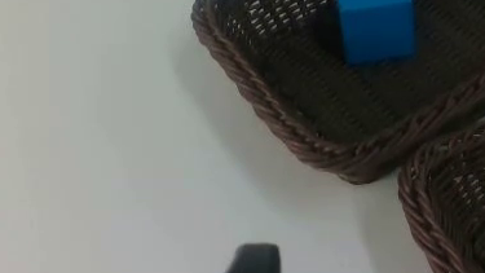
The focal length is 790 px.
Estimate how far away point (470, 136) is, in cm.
45.9
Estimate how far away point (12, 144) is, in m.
0.572
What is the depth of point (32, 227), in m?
0.524
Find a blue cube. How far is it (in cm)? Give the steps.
Position in the image: (374, 10)
Edge pixels: (339, 17), (412, 6)
Size in the image = √((412 − 339)² + (17 − 6)²) = 74 px
Real size ≈ 4.9 cm
Distance = focal length × real size ÷ size in the image = 790 × 4.9 ÷ 74 = 52.3 cm
